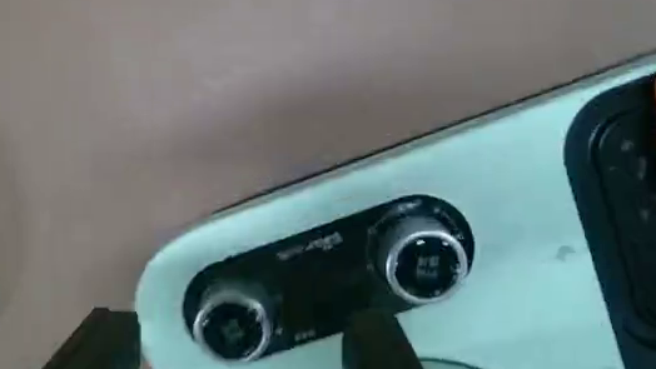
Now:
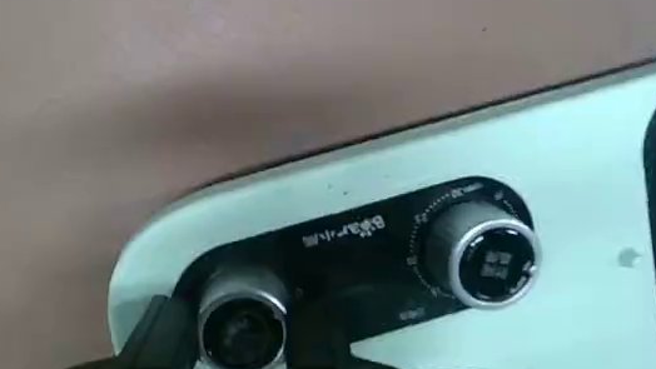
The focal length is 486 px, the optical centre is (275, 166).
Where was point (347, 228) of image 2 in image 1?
[313, 243]
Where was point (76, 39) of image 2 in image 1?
[105, 108]
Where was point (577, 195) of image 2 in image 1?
[509, 204]
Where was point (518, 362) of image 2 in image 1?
[477, 348]
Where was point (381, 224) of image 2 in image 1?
[339, 239]
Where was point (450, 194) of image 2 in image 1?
[394, 210]
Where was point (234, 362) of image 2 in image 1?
[229, 354]
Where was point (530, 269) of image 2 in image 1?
[456, 269]
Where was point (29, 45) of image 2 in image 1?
[71, 116]
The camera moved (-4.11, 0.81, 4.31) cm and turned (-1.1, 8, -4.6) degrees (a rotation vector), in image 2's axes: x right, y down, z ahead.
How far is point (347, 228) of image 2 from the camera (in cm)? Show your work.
Match in image 1: (313, 243)
Lens distortion: small
Corrected for the turn = (313, 243) rotated by (1.1, -8, 4.6) degrees = (239, 234)
Shift in x = 239 - 347 = -108 px
Pixels from centre = 239 - 275 = -36 px
Depth = (focal length * move right - pixels from centre * move ahead) / shift = (486 * (-4.11) - (-36) * 4.31) / (-108) = (-1997.46 - (-155.16)) / (-108) = -1842.3 / (-108) = 17.1 cm
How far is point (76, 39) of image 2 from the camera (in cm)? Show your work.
Match in image 1: (105, 108)
Lens distortion: small
Corrected for the turn = (105, 108) rotated by (1.1, -8, 4.6) degrees = (30, 77)
Shift in x = 30 - 76 = -46 px
Pixels from centre = 30 - 275 = -245 px
Depth = (focal length * move right - pixels from centre * move ahead) / shift = (486 * (-4.11) - (-245) * 4.31) / (-46) = (-1997.46 - (-1055.95)) / (-46) = -941.51 / (-46) = 20.5 cm
